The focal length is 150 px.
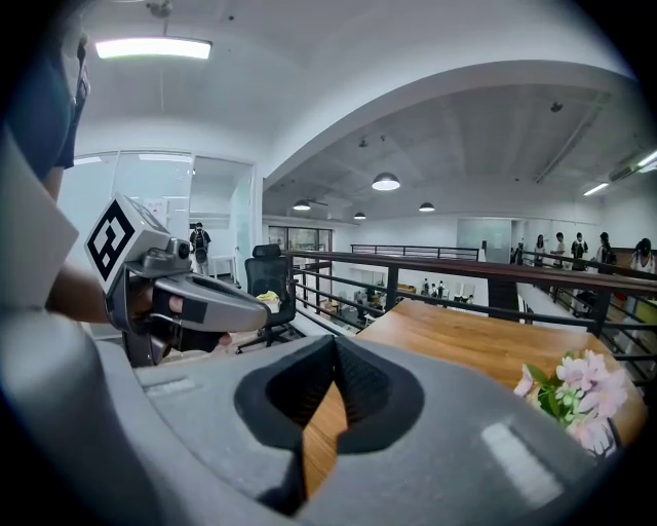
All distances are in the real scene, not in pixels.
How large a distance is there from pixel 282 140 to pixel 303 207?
8.716 ft

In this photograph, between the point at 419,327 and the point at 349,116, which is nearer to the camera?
the point at 419,327

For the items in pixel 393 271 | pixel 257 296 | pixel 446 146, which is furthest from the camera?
pixel 446 146

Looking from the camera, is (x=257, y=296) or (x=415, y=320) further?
(x=257, y=296)

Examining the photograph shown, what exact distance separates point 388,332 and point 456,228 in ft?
19.28

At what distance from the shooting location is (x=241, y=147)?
1955 millimetres

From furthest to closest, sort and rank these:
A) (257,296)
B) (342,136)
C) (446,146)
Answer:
(446,146) > (257,296) > (342,136)

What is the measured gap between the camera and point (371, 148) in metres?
3.25

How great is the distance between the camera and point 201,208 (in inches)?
144.05

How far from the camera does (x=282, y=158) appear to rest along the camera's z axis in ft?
6.16

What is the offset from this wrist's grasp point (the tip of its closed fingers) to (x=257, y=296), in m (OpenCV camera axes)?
(-0.824, 0.366, 1.503)

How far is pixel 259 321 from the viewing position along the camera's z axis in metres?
0.13

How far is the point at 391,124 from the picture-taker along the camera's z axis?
240.3cm

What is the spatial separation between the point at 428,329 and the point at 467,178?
6.05 metres

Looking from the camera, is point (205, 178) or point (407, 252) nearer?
point (205, 178)

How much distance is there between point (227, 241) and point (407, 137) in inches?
223.76

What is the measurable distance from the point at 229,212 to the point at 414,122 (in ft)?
17.49

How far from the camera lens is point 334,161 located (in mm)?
3890

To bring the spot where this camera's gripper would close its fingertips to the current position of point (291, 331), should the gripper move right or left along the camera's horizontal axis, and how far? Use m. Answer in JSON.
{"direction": "left", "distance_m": 0.491}

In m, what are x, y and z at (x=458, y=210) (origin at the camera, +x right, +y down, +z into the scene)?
(4.290, -1.651, 4.289)

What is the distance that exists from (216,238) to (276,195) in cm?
246.4

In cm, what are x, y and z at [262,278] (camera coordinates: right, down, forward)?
(-80.6, 23.4, 170.6)

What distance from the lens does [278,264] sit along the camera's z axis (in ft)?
5.91

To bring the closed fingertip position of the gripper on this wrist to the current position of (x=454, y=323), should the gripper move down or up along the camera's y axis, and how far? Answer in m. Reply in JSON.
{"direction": "down", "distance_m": 0.210}

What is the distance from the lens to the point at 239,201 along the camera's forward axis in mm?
2691

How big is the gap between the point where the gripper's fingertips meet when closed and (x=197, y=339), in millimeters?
135

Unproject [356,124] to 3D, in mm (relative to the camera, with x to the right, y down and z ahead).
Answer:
(231, -1240, 1168)
